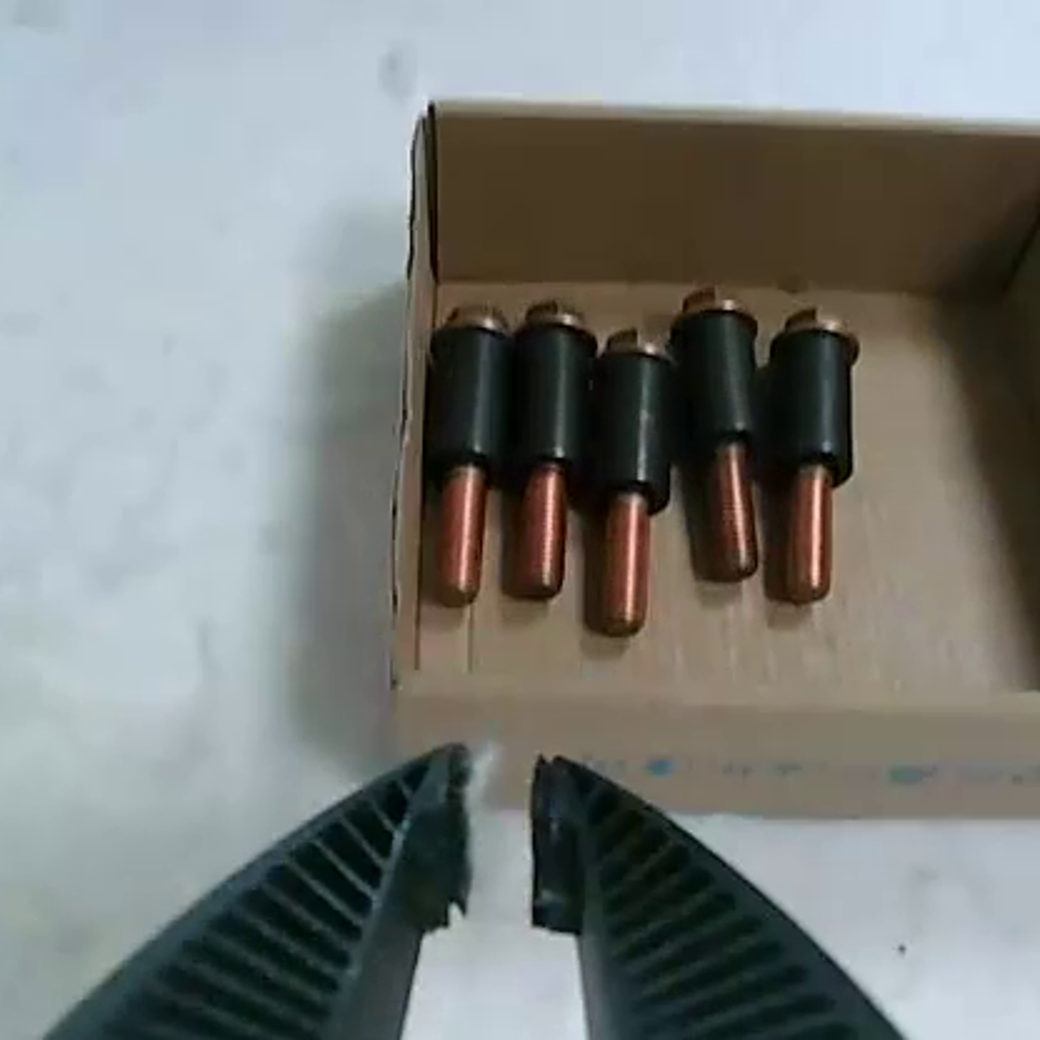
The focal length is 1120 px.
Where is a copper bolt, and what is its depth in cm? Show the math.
Position in the image: (453, 536)
Edge pixels: (454, 606), (464, 469)
Apparent size = √((464 - 454)² + (606 - 469)²) = 137 px
True size ≈ 3.0 cm
Distance from the camera = focal length × true size / apparent size = 1120 × 3.0 / 137 = 24.5 cm
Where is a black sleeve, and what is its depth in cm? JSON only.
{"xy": [466, 403], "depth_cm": 25.1}
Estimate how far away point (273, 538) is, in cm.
25.3
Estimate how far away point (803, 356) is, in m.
0.270
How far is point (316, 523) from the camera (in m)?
0.256
